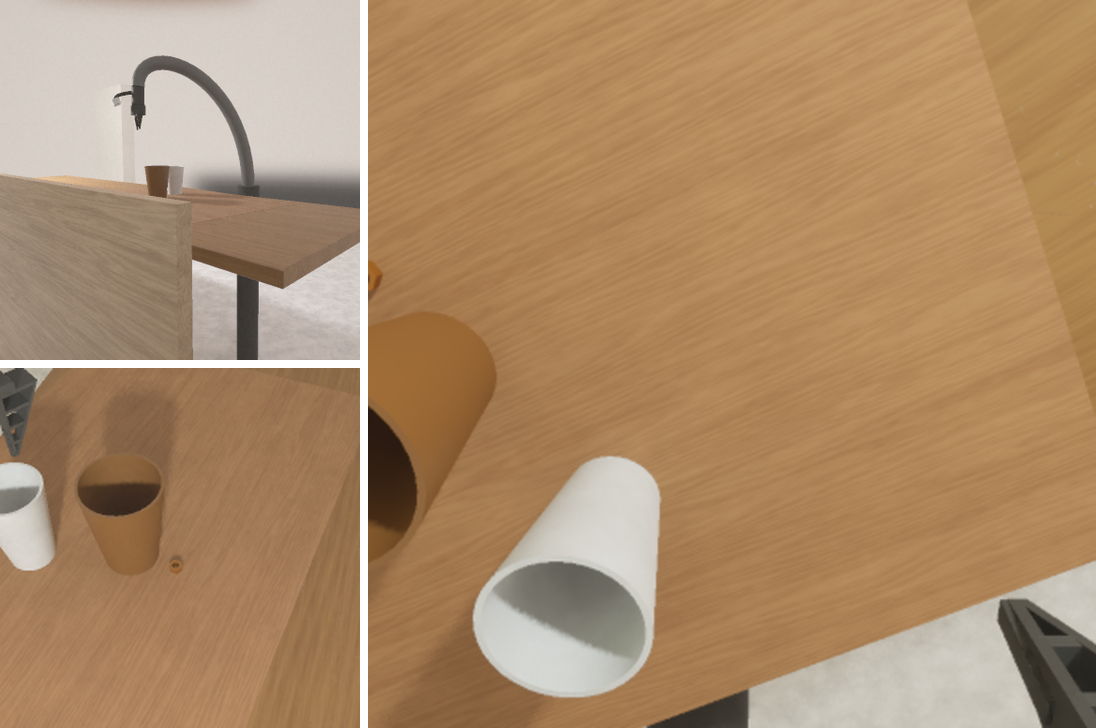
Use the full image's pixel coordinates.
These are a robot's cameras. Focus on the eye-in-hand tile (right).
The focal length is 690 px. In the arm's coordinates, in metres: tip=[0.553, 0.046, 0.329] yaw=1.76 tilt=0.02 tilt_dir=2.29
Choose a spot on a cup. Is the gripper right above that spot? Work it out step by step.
Cup: pixel (575, 605)
Going straight down, the gripper lands at: (732, 274)
Error right in the picture ≈ -0.078 m
Error up in the picture ≈ -0.152 m
Picture right, in the arm's axes = (cos(yaw), sin(yaw)) = (cos(1.76), sin(1.76)) = (-0.188, 0.982)
Picture up, in the arm's axes = (-sin(yaw), cos(yaw)) = (-0.982, -0.188)
Move = error right × picture right + error up × picture up = -0.078 × (-0.188, 0.982) + (-0.152) × (-0.982, -0.188) = (0.164, -0.048) m
Goal = tip + move = (0.553, 0.046) + (0.164, -0.048) = (0.717, -0.002) m
Distance to move = √(0.164² + (-0.048)²) = 0.171 m
Lined up (within 0.02 m)? 0.171 ≥ 0.02, so no
